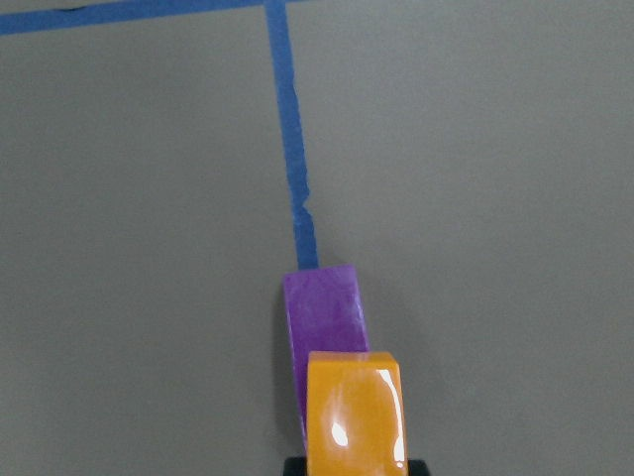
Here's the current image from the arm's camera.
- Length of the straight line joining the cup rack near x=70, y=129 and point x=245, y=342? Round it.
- not in this picture
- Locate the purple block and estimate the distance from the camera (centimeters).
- x=324, y=318, 20cm
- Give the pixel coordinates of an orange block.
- x=356, y=411
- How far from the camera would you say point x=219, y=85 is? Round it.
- ~22cm
